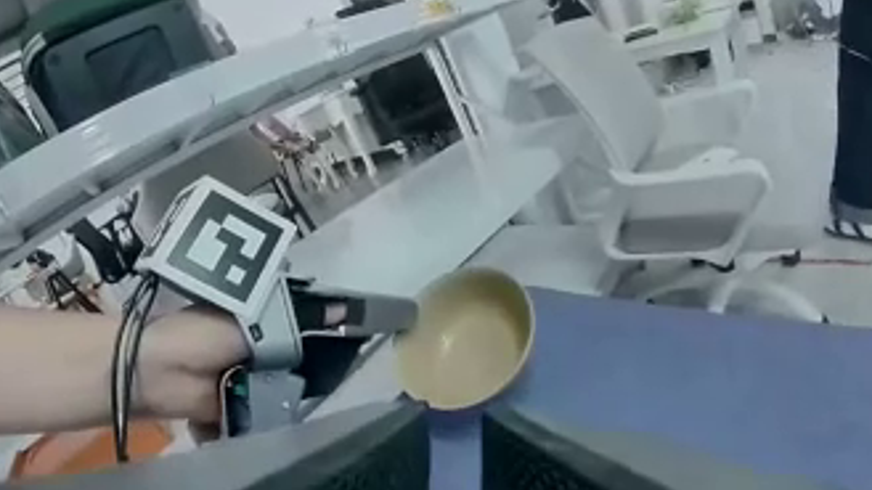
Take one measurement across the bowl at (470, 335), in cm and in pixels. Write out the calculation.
Actual span ~ 10.6 cm
Opposite edges: (420, 295), (510, 385)
Span in the image = sqrt((510 - 420)**2 + (385 - 295)**2) = 127 px
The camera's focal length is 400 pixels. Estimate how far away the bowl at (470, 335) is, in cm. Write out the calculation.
Distance = focal length * actual span / span in the image = 400 * 10.6 / 127 = 33.4 cm
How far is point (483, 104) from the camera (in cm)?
154.1
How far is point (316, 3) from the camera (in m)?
3.448
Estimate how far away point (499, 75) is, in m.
1.524
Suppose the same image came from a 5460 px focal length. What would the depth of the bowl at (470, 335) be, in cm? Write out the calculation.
Distance = focal length * actual span / span in the image = 5460 * 10.6 / 127 = 455.7 cm
